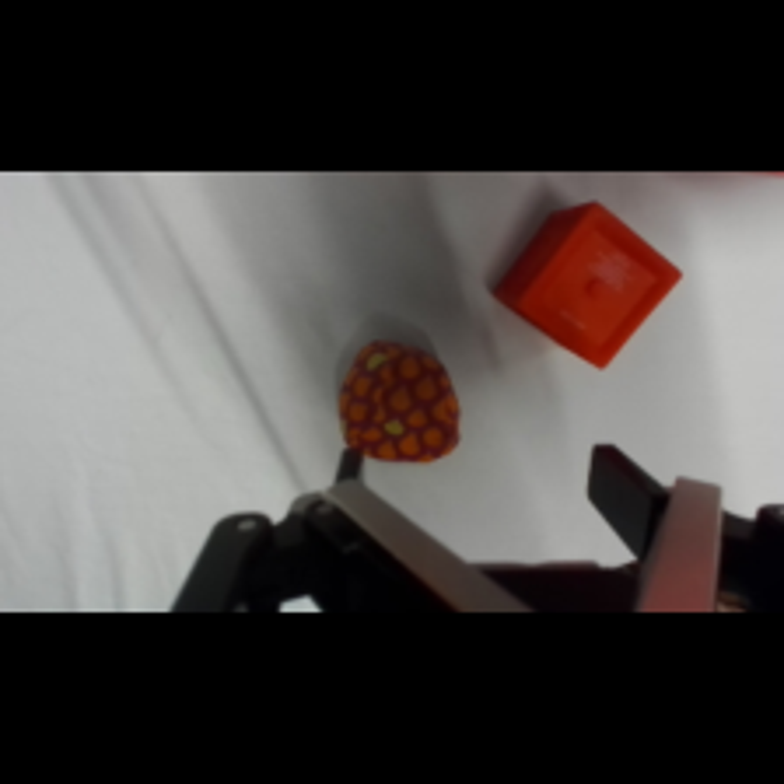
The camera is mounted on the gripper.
the ball at (397, 400) - width	60 millimetres
depth to the ball at (397, 400)	217 millimetres
